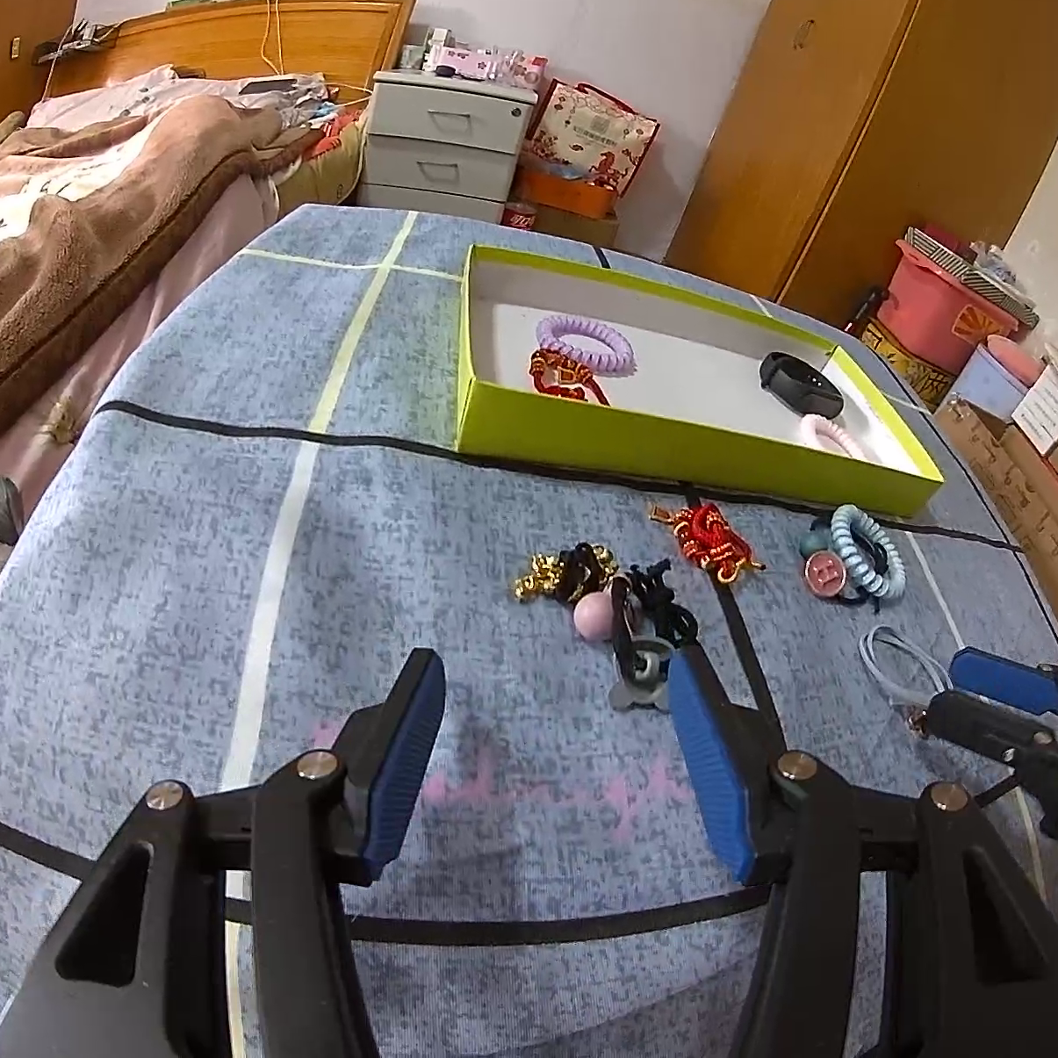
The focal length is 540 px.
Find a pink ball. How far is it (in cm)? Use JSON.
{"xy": [597, 610], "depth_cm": 15.9}
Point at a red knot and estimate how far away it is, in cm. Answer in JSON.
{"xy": [707, 540], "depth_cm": 19.4}
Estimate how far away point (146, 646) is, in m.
0.115
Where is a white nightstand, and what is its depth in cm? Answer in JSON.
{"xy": [443, 140], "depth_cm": 103.2}
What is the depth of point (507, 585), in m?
0.170
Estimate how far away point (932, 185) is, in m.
0.789
